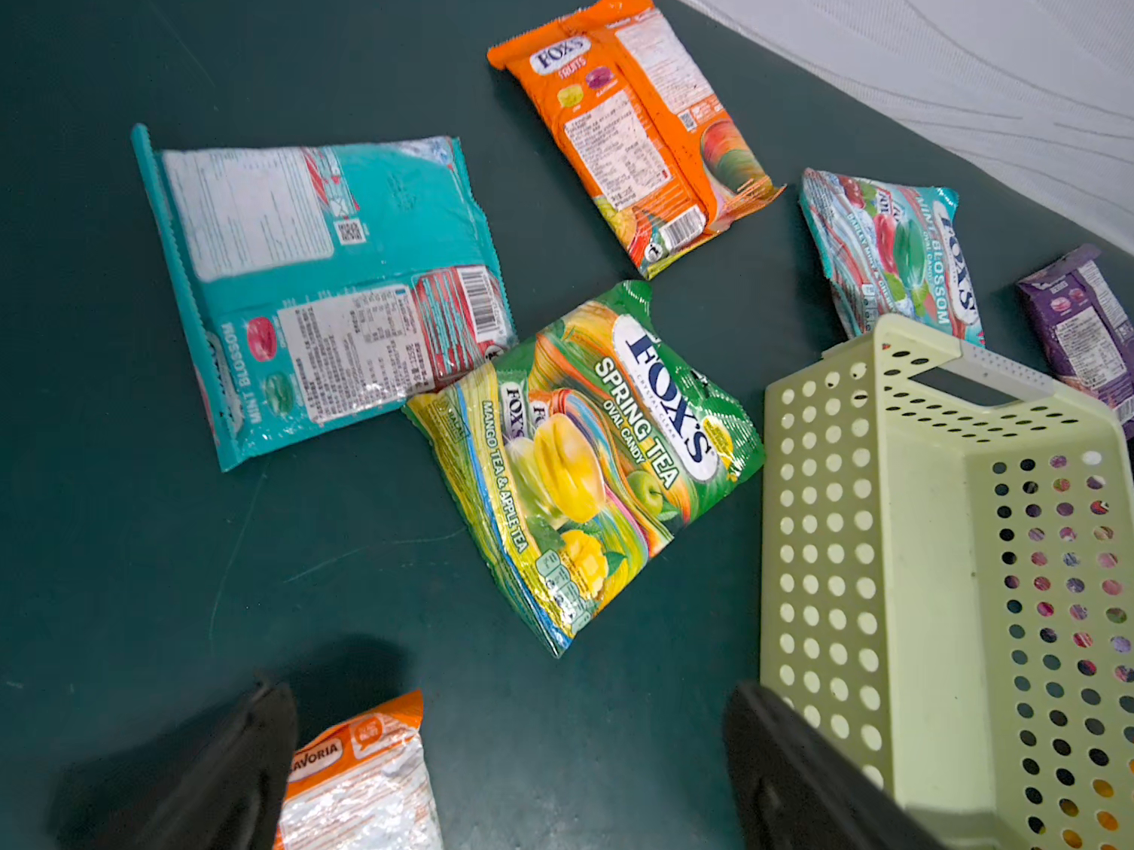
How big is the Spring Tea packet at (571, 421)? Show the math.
Physical size: about 12.1 cm
Opposite edges: (521, 344), (657, 553)
Size in pixels = sqrt((657 - 521)^2 + (553 - 344)^2) = 249 px
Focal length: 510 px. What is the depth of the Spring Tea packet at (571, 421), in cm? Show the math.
Depth = focal length * physical size / size in pixels = 510 * 12.1 / 249 = 24.8 cm
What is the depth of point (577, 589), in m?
0.239
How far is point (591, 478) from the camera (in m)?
0.256
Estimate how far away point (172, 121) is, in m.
0.240
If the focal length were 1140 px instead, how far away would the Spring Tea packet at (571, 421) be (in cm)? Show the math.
Depth = focal length * physical size / size in pixels = 1140 * 12.1 / 249 = 55.4 cm
